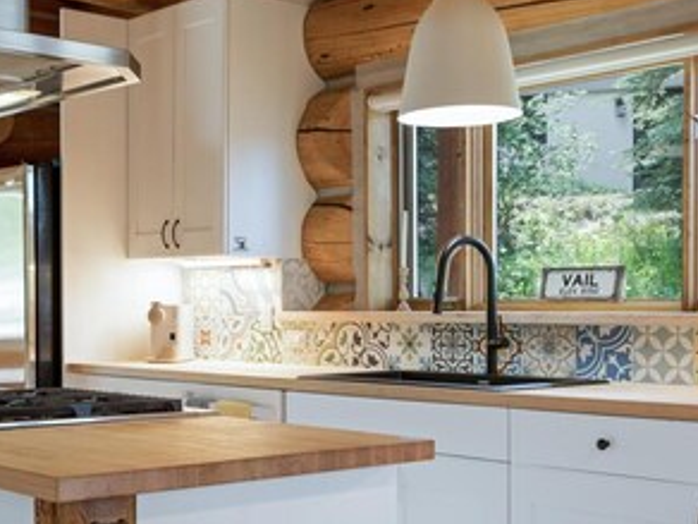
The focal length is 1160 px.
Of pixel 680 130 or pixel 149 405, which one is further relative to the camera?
pixel 680 130

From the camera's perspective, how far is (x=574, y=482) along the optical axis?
312 centimetres

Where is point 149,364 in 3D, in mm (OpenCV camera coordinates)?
(-797, 411, 4573)

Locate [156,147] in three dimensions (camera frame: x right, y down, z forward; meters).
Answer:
(-0.82, -0.49, 4.91)

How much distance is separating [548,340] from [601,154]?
2.10 feet

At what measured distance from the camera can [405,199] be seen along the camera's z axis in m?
4.58

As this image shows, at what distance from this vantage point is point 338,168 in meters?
4.71

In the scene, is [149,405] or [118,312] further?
[118,312]

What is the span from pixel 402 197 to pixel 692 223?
1233 millimetres

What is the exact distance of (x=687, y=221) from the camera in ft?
12.1

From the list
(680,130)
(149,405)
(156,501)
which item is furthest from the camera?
(680,130)

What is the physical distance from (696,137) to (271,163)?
1703 mm

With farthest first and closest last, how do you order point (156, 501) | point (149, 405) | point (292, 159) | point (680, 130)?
point (292, 159)
point (680, 130)
point (149, 405)
point (156, 501)

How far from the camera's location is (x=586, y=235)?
4004 mm

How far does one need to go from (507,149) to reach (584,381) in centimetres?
98

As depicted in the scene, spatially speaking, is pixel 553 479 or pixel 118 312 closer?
pixel 553 479

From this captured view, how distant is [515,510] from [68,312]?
7.62 feet

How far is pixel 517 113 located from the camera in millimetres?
3239

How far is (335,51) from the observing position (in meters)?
4.71

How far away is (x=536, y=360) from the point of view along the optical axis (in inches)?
158

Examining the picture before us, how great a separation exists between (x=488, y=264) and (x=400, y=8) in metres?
1.17

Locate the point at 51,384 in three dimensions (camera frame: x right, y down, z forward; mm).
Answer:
(-1284, 525, 4888)

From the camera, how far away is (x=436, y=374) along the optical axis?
4.06m
